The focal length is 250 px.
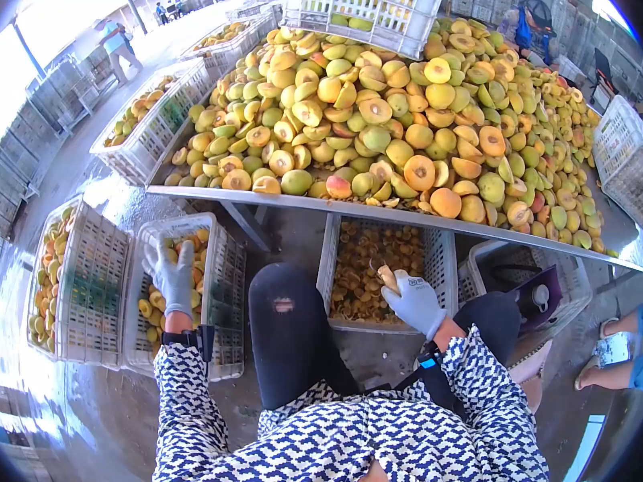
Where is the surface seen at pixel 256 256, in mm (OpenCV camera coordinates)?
(-247, 61, 919)

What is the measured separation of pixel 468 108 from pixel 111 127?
3.914ft

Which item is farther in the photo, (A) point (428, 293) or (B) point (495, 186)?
(B) point (495, 186)

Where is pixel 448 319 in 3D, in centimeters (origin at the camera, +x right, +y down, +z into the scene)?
(19.5, 12.1, 33.0)

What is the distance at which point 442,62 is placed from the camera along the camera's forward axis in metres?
0.362

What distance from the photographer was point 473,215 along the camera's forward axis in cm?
42.6

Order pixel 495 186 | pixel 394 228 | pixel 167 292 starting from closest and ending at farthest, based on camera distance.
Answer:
pixel 167 292, pixel 495 186, pixel 394 228

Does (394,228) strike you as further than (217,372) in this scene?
Yes

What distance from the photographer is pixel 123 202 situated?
112.7 cm

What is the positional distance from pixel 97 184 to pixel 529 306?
8.365 ft

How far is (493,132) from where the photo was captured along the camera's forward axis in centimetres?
40.9

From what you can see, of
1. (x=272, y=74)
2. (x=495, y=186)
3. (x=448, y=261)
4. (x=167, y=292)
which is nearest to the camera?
(x=167, y=292)

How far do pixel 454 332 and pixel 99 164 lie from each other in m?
2.414

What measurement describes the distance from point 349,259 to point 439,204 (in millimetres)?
455

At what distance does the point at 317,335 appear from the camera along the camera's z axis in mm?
423

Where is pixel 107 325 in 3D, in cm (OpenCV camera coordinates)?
(-65.0, 26.3, 50.6)

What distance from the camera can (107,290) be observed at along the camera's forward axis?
1.804ft

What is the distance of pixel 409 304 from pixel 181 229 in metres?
0.749

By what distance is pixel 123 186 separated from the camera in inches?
45.42

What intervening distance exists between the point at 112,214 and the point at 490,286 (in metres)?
1.909

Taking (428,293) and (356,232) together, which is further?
(356,232)

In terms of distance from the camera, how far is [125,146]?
1.746 feet

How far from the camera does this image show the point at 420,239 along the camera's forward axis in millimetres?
836
